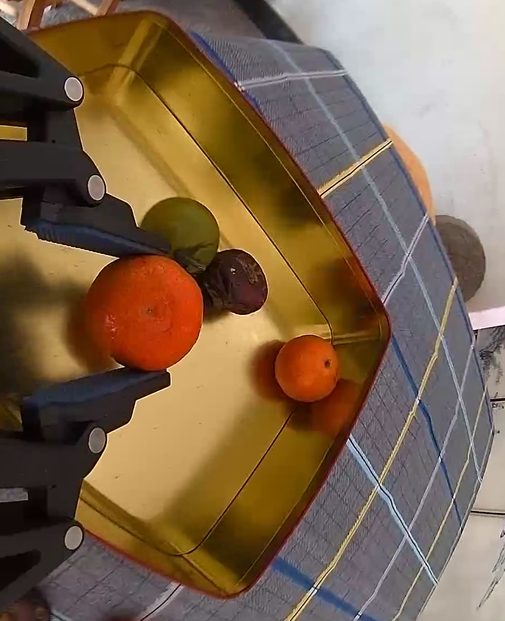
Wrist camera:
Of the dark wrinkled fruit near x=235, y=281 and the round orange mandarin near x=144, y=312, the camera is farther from the dark wrinkled fruit.
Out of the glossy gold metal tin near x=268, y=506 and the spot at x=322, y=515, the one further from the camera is the spot at x=322, y=515.
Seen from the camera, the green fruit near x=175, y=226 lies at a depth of 13.7 cm.
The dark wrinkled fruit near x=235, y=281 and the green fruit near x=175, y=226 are 3.8 cm apart.
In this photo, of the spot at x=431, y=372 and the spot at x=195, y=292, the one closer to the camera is the spot at x=195, y=292.
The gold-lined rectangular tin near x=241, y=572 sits 11.2 cm from the camera.
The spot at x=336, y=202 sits 26.6 cm from the camera.
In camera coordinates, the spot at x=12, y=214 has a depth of 11.9 cm.
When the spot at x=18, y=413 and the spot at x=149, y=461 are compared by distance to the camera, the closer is the spot at x=18, y=413.
